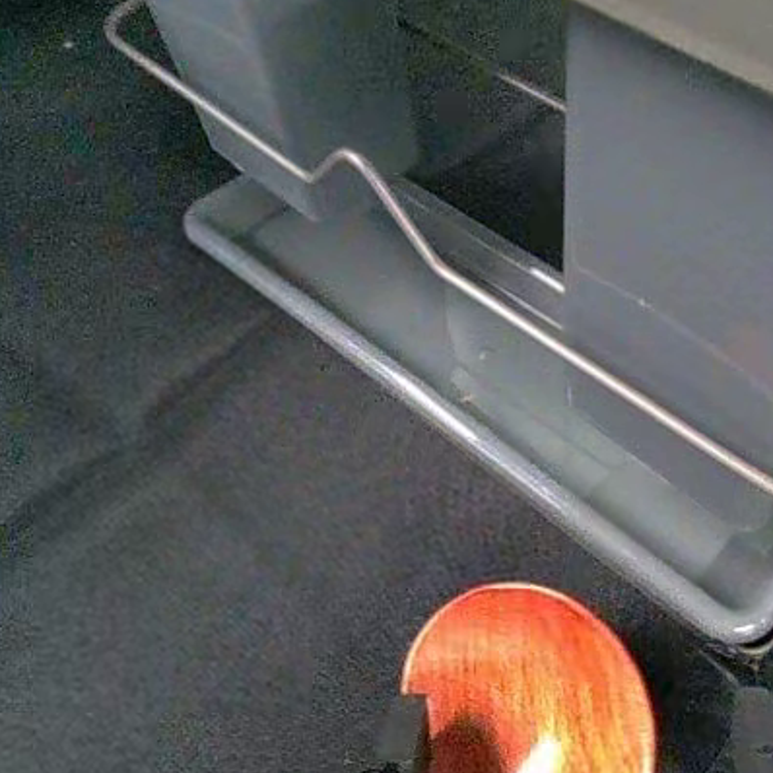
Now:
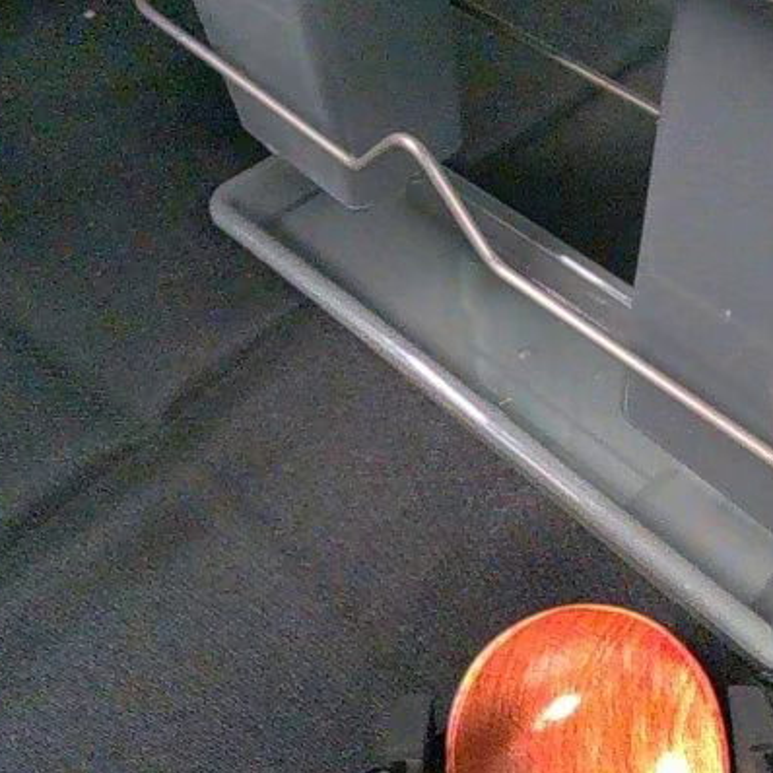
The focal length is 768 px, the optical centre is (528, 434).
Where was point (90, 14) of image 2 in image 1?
[69, 44]
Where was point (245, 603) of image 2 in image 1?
[223, 594]
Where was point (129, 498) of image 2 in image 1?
[111, 500]
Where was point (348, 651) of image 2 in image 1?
[320, 637]
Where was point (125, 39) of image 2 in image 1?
[102, 69]
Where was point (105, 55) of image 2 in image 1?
[84, 84]
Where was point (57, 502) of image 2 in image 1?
[43, 506]
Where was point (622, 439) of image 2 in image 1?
[574, 431]
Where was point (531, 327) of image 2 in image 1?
[488, 328]
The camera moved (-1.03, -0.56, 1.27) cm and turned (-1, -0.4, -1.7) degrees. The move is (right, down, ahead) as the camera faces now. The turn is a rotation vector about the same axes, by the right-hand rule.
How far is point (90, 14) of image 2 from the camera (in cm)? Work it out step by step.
In image 1: (69, 44)
Lens distortion: small
With the camera's turn undone = (69, 44) rotated by (1, 0.4, 1.7) degrees = (84, 15)
Parallax in x = 84 − 90 = -6 px, too small to triangulate
Depth by eye ≈ 29.7 cm
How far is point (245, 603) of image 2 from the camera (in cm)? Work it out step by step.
In image 1: (223, 594)
Lens distortion: small
With the camera's turn undone = (223, 594) rotated by (1, 0.4, 1.7) degrees = (226, 571)
Parallax in y = 571 − 603 = -32 px
Pixels from centre = 571 − 434 = 137 px
Depth = (focal length × move down − pixels from centre × move ahead) / parallax = (768 × (-0.56) − 137 × 1.27) / (-32) = (-430.08 − 173.99) / (-32) = -604.07 / (-32) = 18.9 cm
